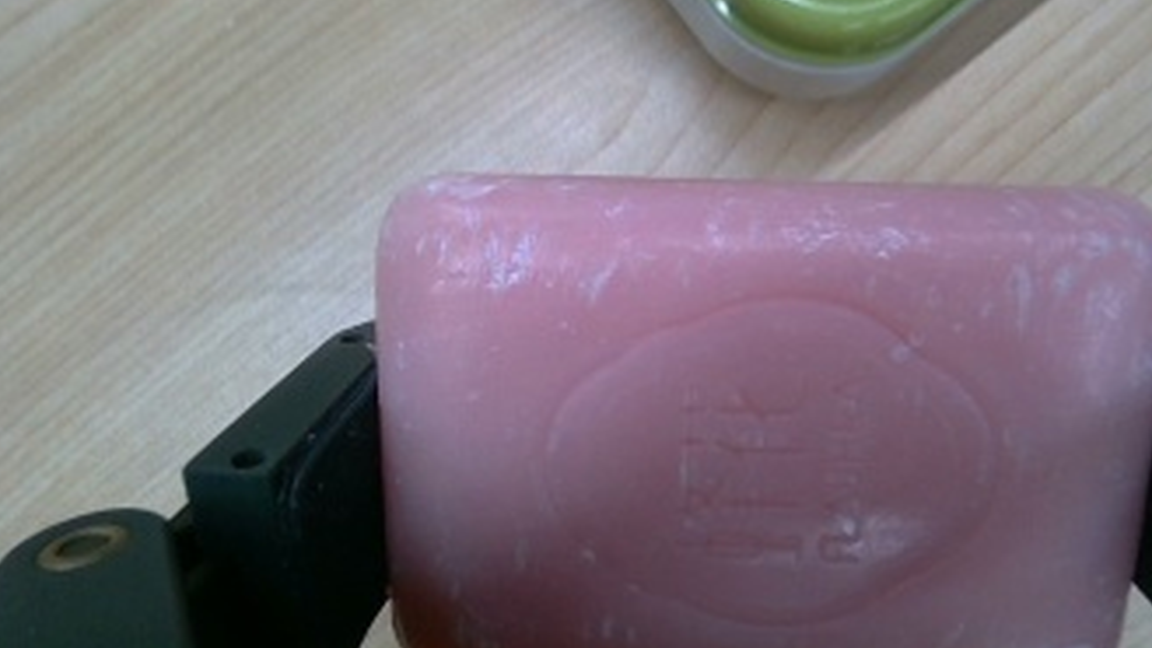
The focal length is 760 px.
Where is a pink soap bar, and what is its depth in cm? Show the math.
Position in the image: (772, 404)
Edge pixels: (382, 426), (1149, 444)
Size in pixels = sqrt((1149 - 382)^2 + (444 - 426)^2) = 767 px
True size ≈ 7.6 cm
Distance from the camera = focal length * true size / size in pixels = 760 * 7.6 / 767 = 7.5 cm
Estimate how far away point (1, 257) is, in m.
0.145
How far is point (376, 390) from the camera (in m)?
0.080
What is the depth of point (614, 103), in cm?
14.3
